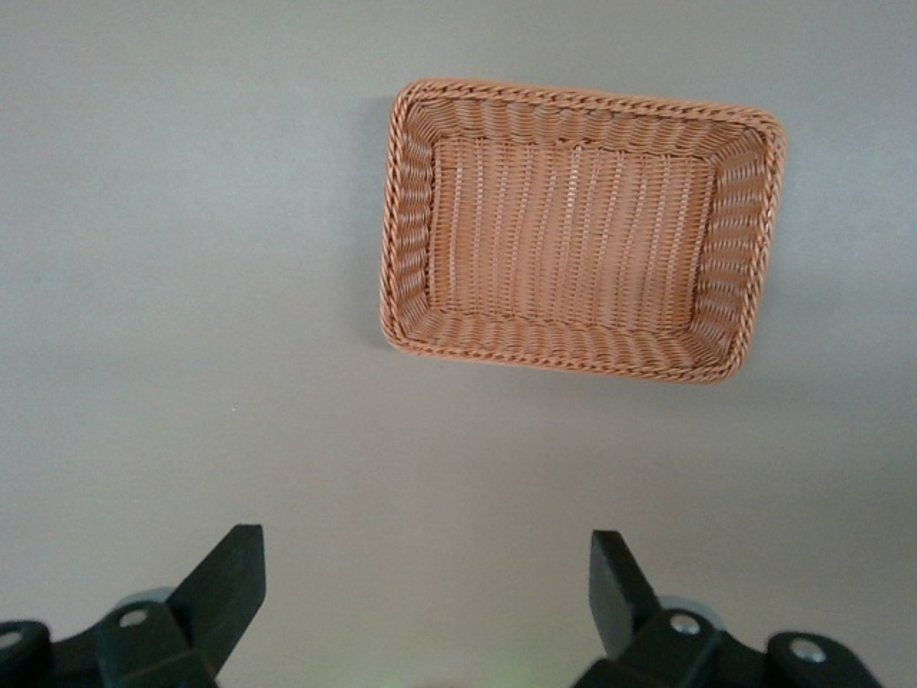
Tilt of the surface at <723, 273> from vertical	18 deg
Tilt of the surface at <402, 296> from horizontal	68 deg
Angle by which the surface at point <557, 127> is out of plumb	22 deg
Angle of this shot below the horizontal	78 deg
